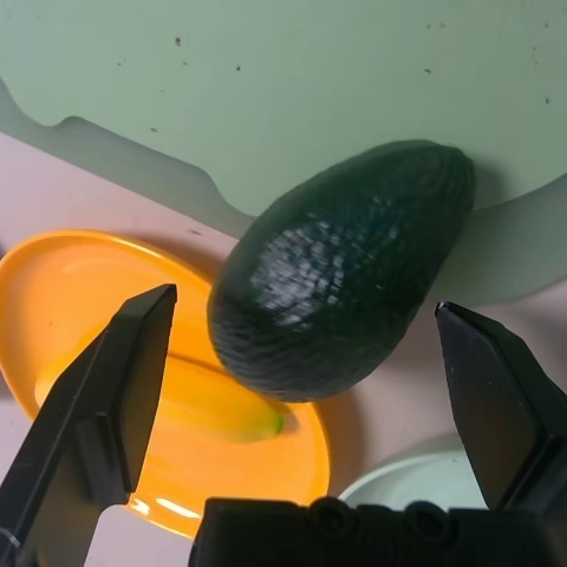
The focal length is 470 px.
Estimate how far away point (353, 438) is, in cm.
21.1
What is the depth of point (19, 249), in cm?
21.5
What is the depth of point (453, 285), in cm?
15.6
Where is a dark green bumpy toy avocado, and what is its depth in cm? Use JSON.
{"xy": [346, 267], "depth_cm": 12.0}
